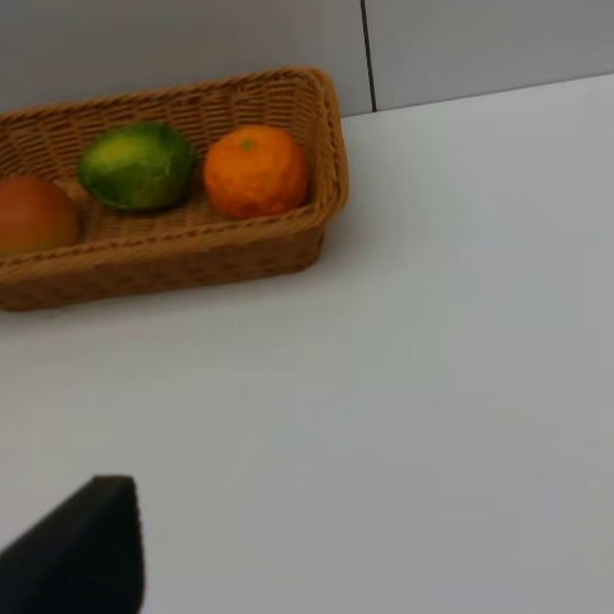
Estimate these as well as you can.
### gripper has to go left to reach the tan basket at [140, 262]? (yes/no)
yes

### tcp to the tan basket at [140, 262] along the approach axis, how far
approx. 15.3 in

